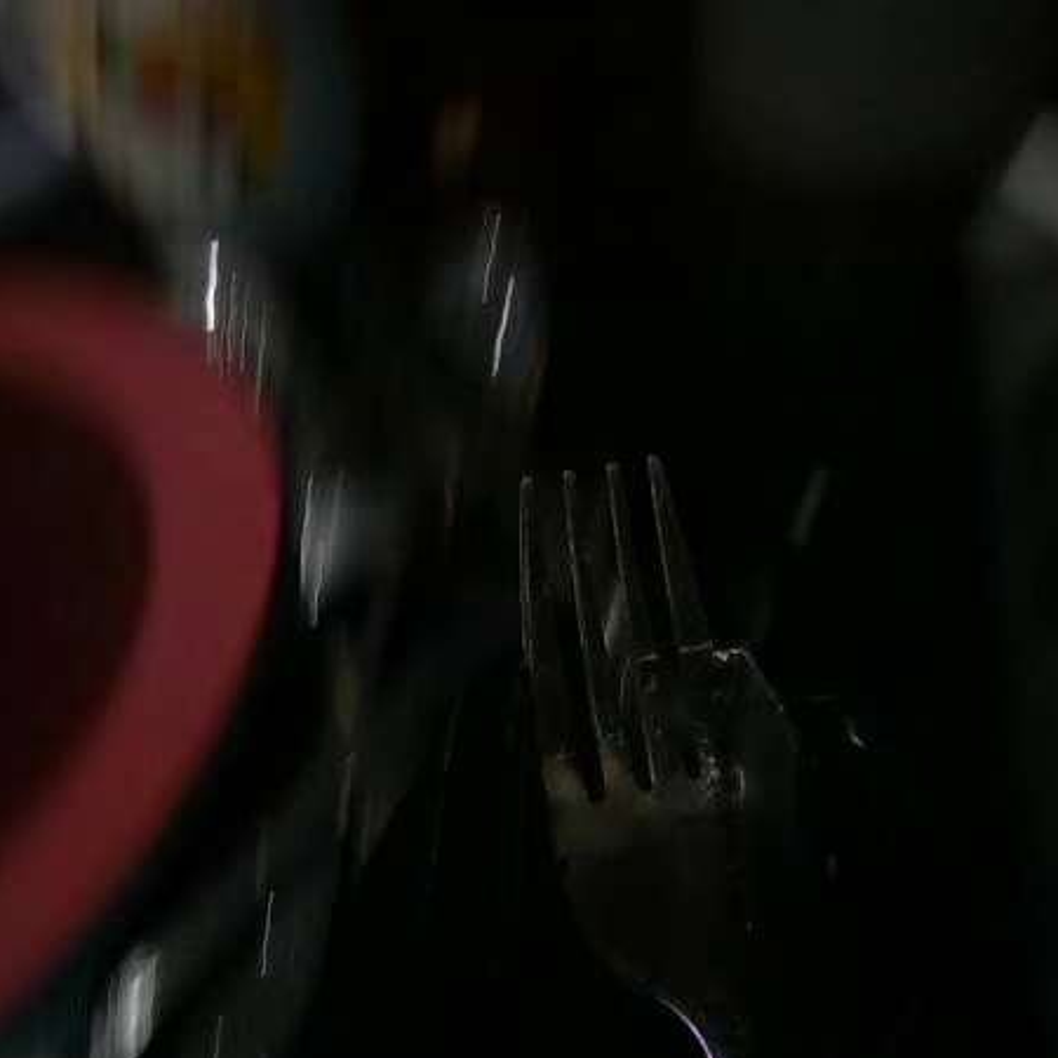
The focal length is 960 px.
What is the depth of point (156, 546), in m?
0.191
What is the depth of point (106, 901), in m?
0.140
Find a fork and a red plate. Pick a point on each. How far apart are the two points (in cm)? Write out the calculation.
Fork: pixel (664, 734), depth ≈ 8.6 cm
Red plate: pixel (83, 647), depth ≈ 17.8 cm
Offset in the image plane ≈ 9.9 cm
Depth offset = 17.8 − 8.6 = 9.2 cm
Distance = √(offset in the image plane² + depth offset²) = √(9.9² + 9.2²) = 13.5 cm
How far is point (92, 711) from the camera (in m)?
0.167
